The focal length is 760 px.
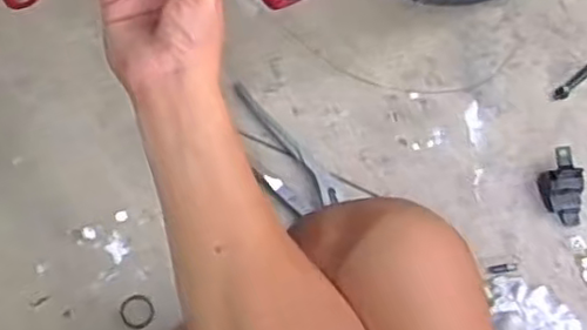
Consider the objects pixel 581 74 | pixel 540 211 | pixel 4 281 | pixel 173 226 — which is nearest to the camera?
pixel 173 226

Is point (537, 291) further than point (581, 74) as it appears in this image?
No

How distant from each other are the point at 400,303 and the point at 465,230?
0.36 m

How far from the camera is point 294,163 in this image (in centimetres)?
84.3

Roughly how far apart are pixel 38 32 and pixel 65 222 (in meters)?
0.23

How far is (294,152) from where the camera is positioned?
84.8 centimetres

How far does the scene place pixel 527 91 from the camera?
3.050 feet

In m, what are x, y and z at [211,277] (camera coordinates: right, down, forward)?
(-0.053, 0.073, 0.494)

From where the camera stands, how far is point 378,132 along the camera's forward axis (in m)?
0.87

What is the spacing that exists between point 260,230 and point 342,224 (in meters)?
0.08

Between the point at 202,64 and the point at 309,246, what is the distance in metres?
0.15

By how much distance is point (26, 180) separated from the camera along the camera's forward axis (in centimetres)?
80.0

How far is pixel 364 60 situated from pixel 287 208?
0.23 metres

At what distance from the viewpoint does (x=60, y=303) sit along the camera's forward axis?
2.498 feet

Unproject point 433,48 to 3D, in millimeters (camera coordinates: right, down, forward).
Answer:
(168, -139, 930)

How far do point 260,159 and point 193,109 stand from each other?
0.33m

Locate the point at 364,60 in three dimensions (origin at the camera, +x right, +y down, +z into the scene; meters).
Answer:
(0.085, -0.125, 0.925)

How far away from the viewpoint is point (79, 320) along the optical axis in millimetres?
757

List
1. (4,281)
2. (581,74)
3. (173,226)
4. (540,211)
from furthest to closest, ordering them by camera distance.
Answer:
(581,74), (540,211), (4,281), (173,226)

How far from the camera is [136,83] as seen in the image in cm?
53.0

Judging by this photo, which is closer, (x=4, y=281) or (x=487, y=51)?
(x=4, y=281)

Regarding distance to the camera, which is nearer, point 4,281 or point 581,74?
point 4,281

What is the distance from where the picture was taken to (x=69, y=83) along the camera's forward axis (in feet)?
2.83
